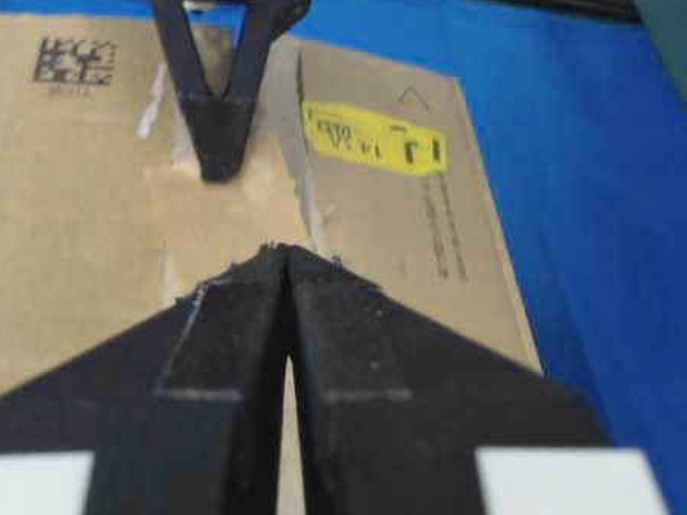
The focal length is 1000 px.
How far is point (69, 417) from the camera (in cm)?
9.4
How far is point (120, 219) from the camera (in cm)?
34.0
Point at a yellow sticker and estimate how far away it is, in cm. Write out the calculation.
Position in the image: (349, 132)
Opposite edges: (303, 121), (446, 159)
Apparent span = √((446 - 303)² + (159 - 121)²) = 148 px
Physical span ≈ 6.1 cm
Depth = focal length × physical span / apparent span = 1000 × 6.1 / 148 = 41.2 cm
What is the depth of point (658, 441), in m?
0.461
